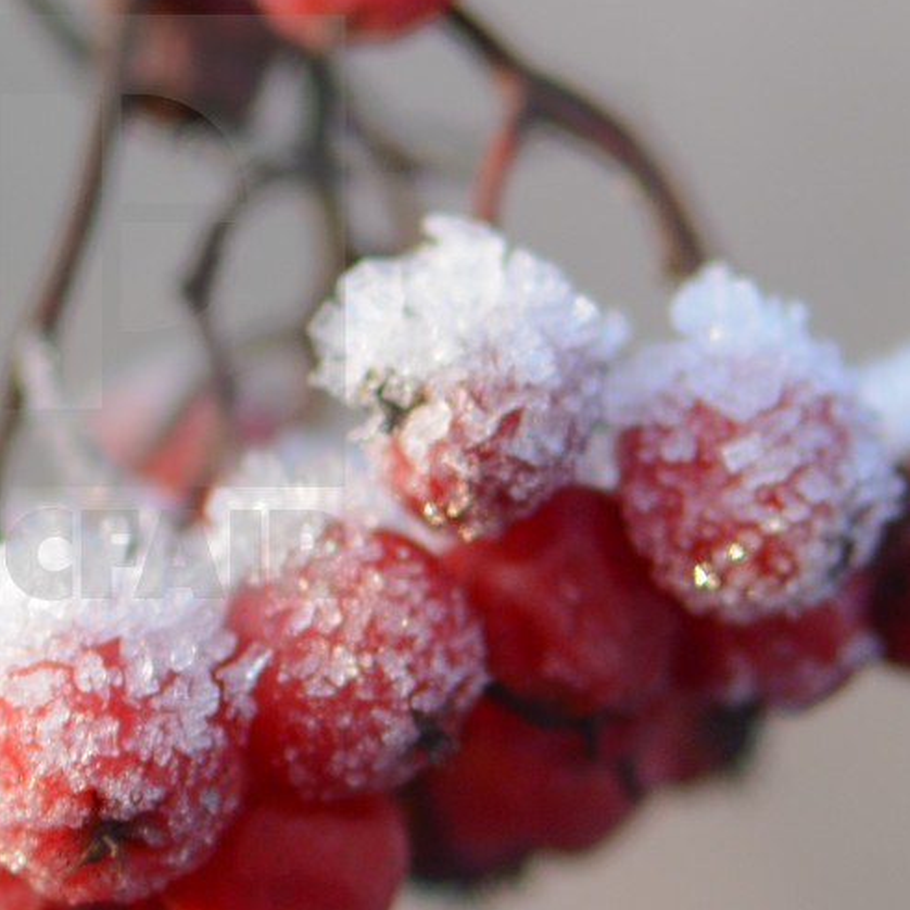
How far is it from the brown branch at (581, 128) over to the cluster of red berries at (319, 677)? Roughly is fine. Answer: 0.02 m
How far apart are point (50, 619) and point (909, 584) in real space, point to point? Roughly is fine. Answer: 0.03 m
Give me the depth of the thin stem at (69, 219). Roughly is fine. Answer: 0.08 m
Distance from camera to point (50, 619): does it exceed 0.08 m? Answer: No
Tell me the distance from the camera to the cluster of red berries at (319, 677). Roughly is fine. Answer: 0.07 m
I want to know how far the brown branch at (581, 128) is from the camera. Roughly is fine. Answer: 0.08 m
